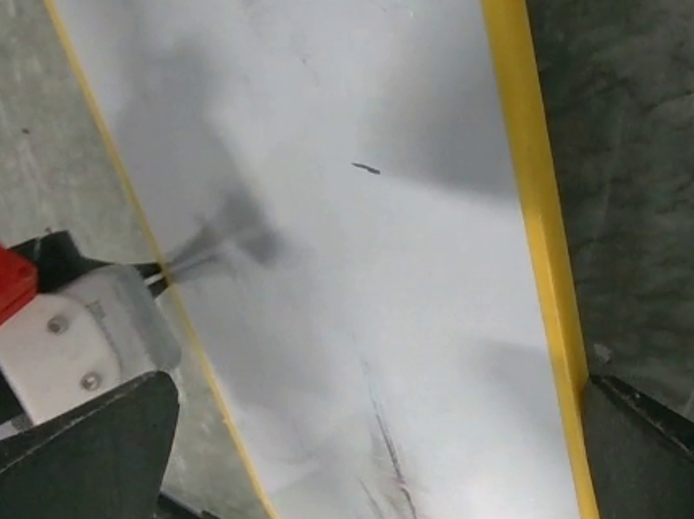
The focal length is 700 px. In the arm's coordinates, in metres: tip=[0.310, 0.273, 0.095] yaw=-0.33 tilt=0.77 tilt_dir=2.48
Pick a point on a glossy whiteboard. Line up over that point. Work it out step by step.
Glossy whiteboard: pixel (275, 36)
Spot straight below the gripper: (578, 242)
Error right in the image ≈ -0.104 m
Error up in the image ≈ 0.041 m
Image right, in the arm's axes = (cos(yaw), sin(yaw)) = (cos(-0.33), sin(-0.33)) = (0.946, -0.324)
Image up, in the arm's axes = (-sin(yaw), cos(yaw)) = (0.324, 0.946)
Move = error right × image right + error up × image up = -0.104 × (0.946, -0.324) + 0.041 × (0.324, 0.946) = (-0.085, 0.072) m
Target = tip + move = (0.310, 0.273) + (-0.085, 0.072) = (0.225, 0.345) m
Length of the move = √((-0.085)² + 0.072²) = 0.111 m
Lined up already (within 0.02 m)? 0.111 ≥ 0.02, so no
